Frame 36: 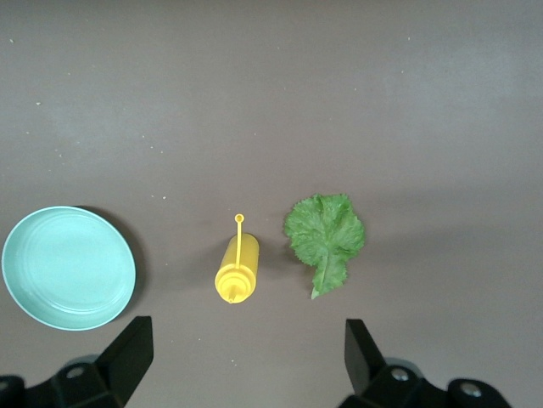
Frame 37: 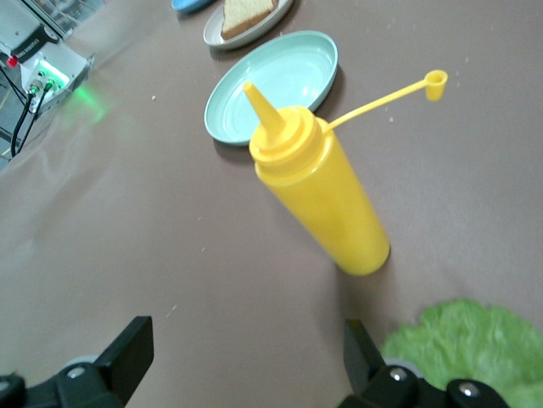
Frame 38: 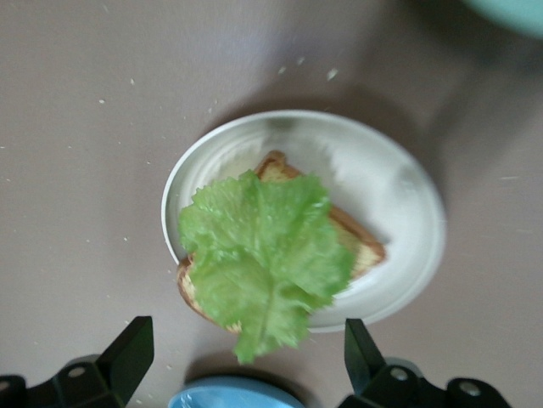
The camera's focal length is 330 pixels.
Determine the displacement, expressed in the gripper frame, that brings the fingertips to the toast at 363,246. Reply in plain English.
77 mm to the right, 21 mm up and 77 mm forward.

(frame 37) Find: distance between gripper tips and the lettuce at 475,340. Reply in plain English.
144 mm, roughly.

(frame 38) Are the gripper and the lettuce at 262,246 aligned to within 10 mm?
No.

